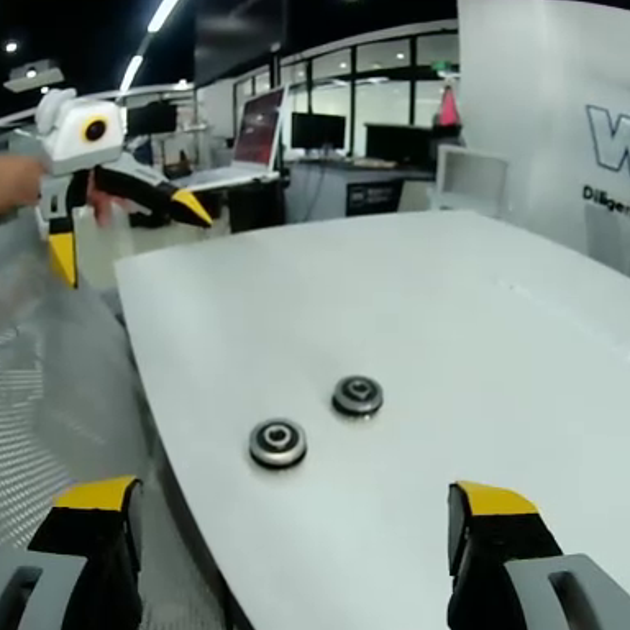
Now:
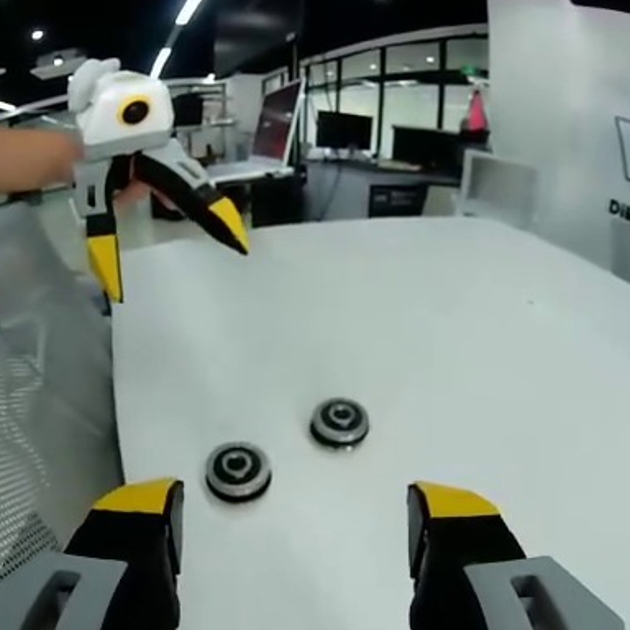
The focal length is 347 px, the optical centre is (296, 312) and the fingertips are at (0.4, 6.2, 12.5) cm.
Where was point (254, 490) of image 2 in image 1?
[294, 458]
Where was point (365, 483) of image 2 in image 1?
[387, 450]
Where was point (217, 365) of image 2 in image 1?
[237, 354]
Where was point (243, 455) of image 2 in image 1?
[282, 428]
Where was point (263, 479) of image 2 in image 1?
[301, 448]
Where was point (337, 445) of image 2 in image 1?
[356, 414]
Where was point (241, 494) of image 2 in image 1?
[284, 462]
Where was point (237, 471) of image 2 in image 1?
[278, 442]
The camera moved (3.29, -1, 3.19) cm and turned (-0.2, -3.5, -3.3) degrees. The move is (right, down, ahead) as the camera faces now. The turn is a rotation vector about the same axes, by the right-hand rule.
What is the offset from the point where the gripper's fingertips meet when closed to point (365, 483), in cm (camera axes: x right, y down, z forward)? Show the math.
Same point in image 1: (387, 450)
Lens distortion: noticeable, but triangulation still works here
With the camera's turn undone = (387, 450) rotated by (0.2, 3.5, 3.3) degrees = (402, 457)
Shift in x = 402 - 365 = 37 px
Pixels from centre = 402 - 296 = 106 px
Depth = (focal length * move right - pixels from centre * move ahead) / shift = (347 * 3.29 - 106 * 3.19) / 37 = (1141.63 - 338.14) / 37 = 803.49 / 37 = 21.7 cm
Right of the camera: about 4.8 cm
Down from the camera: about 11.8 cm
Offset = (right, down, depth) - fingertips = (4.8, 11.8, 21.7) - (0.4, 6.2, 12.5) = (4.4, 5.6, 9.2) cm
Would the fingertips close on that exact spot? no
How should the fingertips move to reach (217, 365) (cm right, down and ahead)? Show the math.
Same point in image 1: (237, 354)
Lens distortion: small
With the camera's turn undone = (237, 354) rotated by (0.2, 3.5, 3.3) degrees = (256, 350)
Shift in x = 256 - 217 = 39 px
Pixels from centre = 256 - 296 = -40 px
Depth = (focal length * move right - pixels from centre * move ahead) / shift = (347 * 3.29 - (-40) * 3.19) / 39 = (1141.63 - (-127.6)) / 39 = 1269.23 / 39 = 32.5 cm
Right of the camera: about -7.6 cm
Down from the camera: about 5.0 cm
Offset = (right, down, depth) - fingertips = (-7.6, 5.0, 32.5) - (0.4, 6.2, 12.5) = (-8.0, -1.2, 20.0) cm
Would the fingertips close on that exact spot? no
